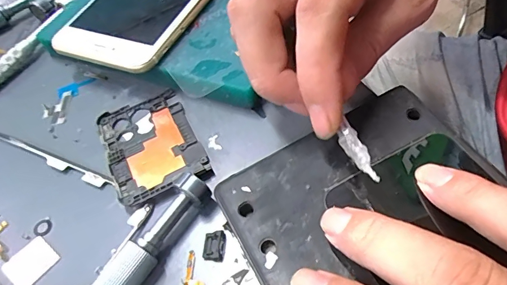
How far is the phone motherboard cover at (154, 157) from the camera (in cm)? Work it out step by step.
Endpoints: (125, 106), (158, 196)
Actual size ≈ 5.3 cm
Size in the image = sqrt((158 - 125)^2 + (196 - 106)^2) = 96 px
Focal length ≈ 400 px
Distance = focal length * actual size / size in the image = 400 * 5.3 / 96 = 22.1 cm
